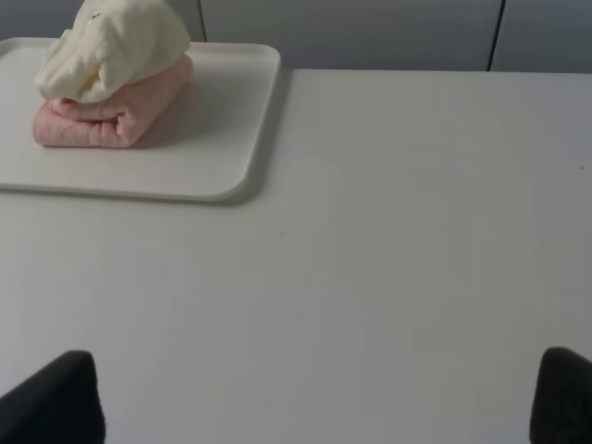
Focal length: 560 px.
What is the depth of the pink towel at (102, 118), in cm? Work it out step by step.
Actual size ≈ 15.3 cm
Opposite edges: (37, 141), (179, 93)
Apparent size = √((179 − 37)² + (141 − 93)²) = 150 px
Distance = focal length × actual size / apparent size = 560 × 15.3 / 150 = 57.1 cm
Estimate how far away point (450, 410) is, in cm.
36.9
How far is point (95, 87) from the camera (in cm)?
54.9
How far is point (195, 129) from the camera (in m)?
0.58
